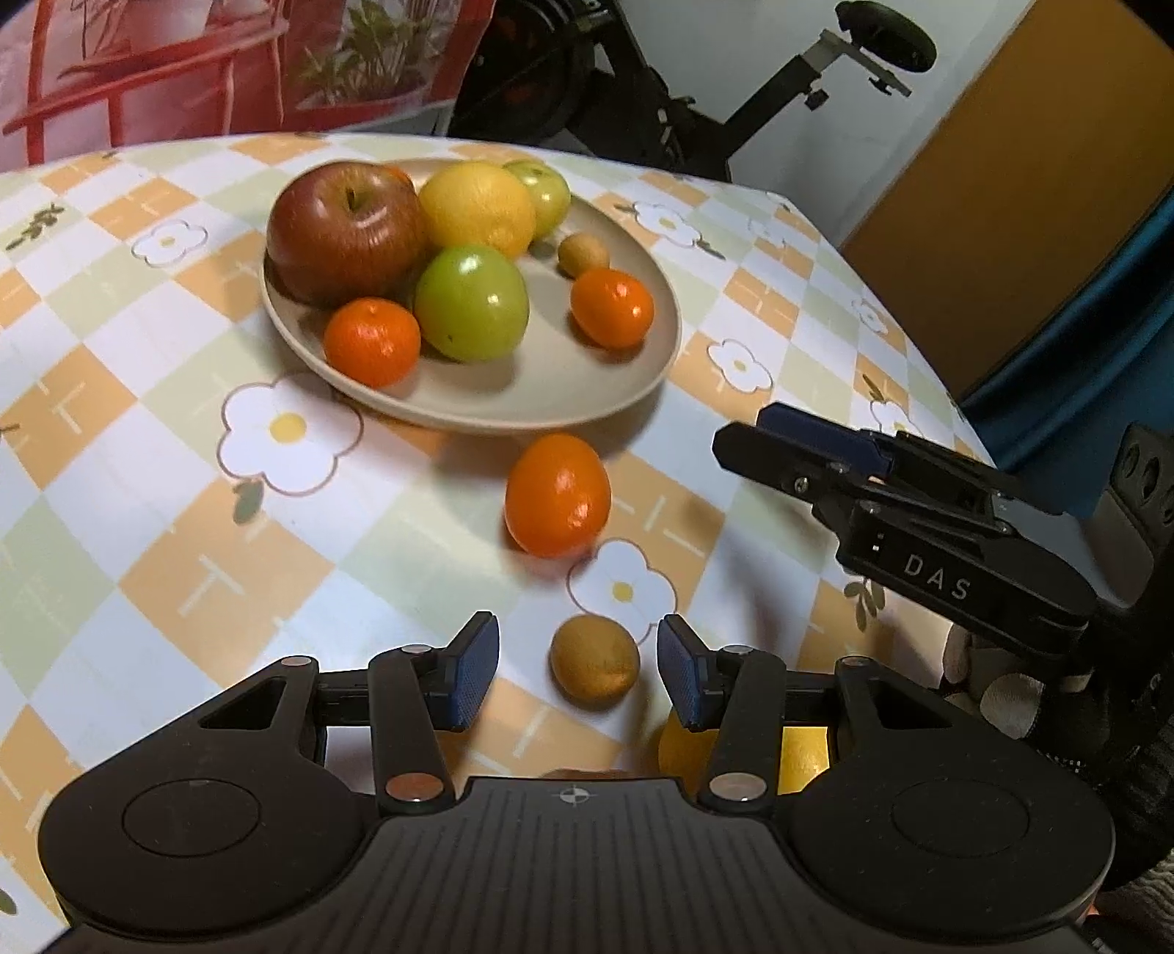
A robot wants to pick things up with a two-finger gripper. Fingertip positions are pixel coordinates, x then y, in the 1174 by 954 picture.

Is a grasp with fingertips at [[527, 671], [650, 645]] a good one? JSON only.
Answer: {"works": true}

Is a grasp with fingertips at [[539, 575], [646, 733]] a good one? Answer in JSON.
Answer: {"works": false, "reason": "blocked"}

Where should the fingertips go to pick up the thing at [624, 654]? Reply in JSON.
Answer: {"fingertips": [[533, 663], [646, 658]]}

